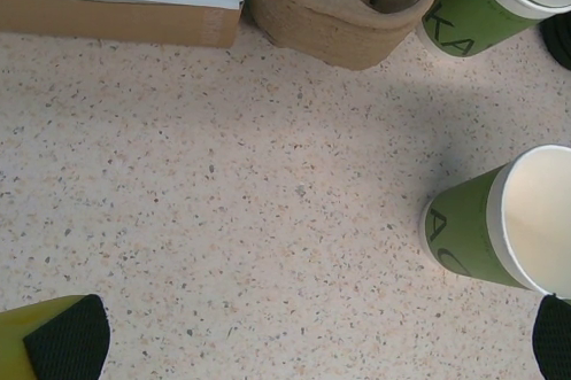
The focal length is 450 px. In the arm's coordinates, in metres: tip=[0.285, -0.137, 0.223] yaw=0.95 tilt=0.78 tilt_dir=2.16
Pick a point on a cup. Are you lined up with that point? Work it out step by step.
Cup: pixel (538, 223)
Where the gripper would land if it went straight down: (214, 286)
Gap right in the picture ≈ 0.213 m
Gap up in the picture ≈ 0.043 m
Picture right, in the arm's axes = (cos(yaw), sin(yaw)) = (cos(0.95), sin(0.95)) = (0.582, 0.813)
Picture up, in the arm's axes = (-sin(yaw), cos(yaw)) = (-0.813, 0.582)
Move = gap right · picture right + gap up · picture up = 0.213 · (0.582, 0.813) + 0.043 · (-0.813, 0.582) = (0.089, 0.198) m
New position = tip + move = (0.285, -0.137) + (0.089, 0.198) = (0.374, 0.061) m
Length of the move = √(0.089² + 0.198²) = 0.217 m
Lined up (within 0.02 m)? 0.217 ≥ 0.02, so no
